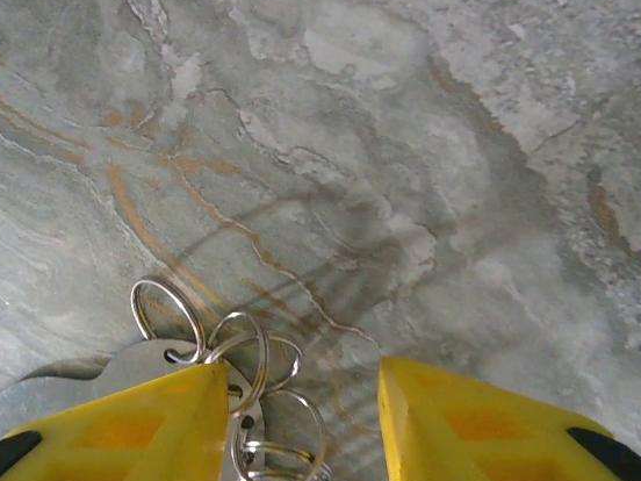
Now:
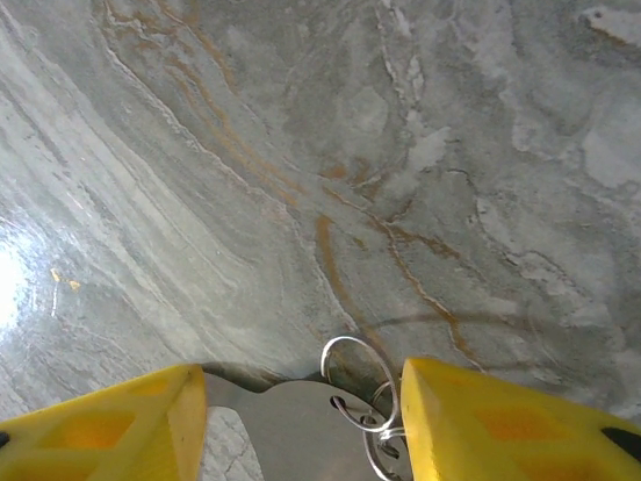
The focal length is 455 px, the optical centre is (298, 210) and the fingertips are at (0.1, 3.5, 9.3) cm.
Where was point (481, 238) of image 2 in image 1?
[253, 147]
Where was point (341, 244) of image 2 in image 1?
[137, 190]
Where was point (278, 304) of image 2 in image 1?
[93, 274]
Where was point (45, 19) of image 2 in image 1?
out of view
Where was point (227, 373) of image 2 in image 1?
[59, 372]
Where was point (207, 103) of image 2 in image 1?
out of view
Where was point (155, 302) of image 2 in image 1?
out of view
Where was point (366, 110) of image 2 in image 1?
[126, 54]
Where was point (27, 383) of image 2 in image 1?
out of view
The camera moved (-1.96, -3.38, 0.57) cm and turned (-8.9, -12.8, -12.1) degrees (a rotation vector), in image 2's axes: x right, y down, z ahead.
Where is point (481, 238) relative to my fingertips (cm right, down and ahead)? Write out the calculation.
In image 1: (253, 147)
Lens distortion: small
With the camera's turn undone = (253, 147) rotated by (8.9, 12.8, 12.1) degrees = (377, 75)
Disparity in y = 75 - 238 = -163 px
Pixels from centre = 75 - 210 = -135 px
Depth = (focal length * move down - pixels from centre * move ahead) / disparity = (455 * (-3.38) - (-135) * 0.57) / (-163) = (-1537.9 - (-76.95)) / (-163) = -1460.95 / (-163) = 9.0 cm
Right of the camera = (x - centre x) * depth / focal length = (481 - 298) * 9.0 / 455 = 3.6 cm
Down from the camera = (y - centre y) * depth / focal length = (238 - 210) * 9.0 / 455 = 0.6 cm
Offset = (right, down, depth) - fingertips = (3.6, 0.6, 9.0) - (0.1, 3.5, 9.3) = (3.5, -2.9, -0.3) cm
Between the fingers? no
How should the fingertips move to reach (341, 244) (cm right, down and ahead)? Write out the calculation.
In image 1: (137, 190)
Lens distortion: small
With the camera's turn undone = (137, 190) rotated by (8.9, 12.8, 12.1) degrees = (257, 99)
Disparity in y = 99 - 244 = -145 px
Pixels from centre = 99 - 210 = -111 px
Depth = (focal length * move down - pixels from centre * move ahead) / disparity = (455 * (-3.38) - (-111) * 0.57) / (-145) = (-1537.9 - (-63.27)) / (-145) = -1474.63 / (-145) = 10.2 cm
Right of the camera = (x - centre x) * depth / focal length = (341 - 298) * 10.2 / 455 = 1.0 cm
Down from the camera = (y - centre y) * depth / focal length = (244 - 210) * 10.2 / 455 = 0.8 cm
Offset = (right, down, depth) - fingertips = (1.0, 0.8, 10.2) - (0.1, 3.5, 9.3) = (0.9, -2.7, 0.9) cm
Between the fingers? no
